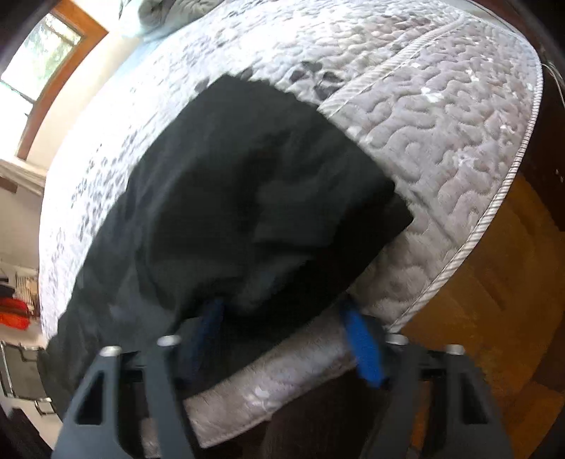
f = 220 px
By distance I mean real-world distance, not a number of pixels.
Pixel x=166, y=151 lies at a distance from pixel x=444, y=121 of about 0.208 m.
Pixel x=397, y=340 lies at a distance from pixel x=325, y=61 of about 0.213 m.
Pixel x=104, y=310 lies at a distance from pixel x=358, y=114 of about 0.280 m.
The image puts pixel x=104, y=310 at a depth of 0.149 m.
The estimated depth of pixel x=358, y=114 from the camera is 0.131 m.
Measured from the camera, pixel x=397, y=340 is 0.074 m away.
The z-distance from the camera to pixel x=444, y=121 is 0.106 m.
Of the two, pixel x=325, y=61 and pixel x=281, y=219, the farther is pixel x=325, y=61.
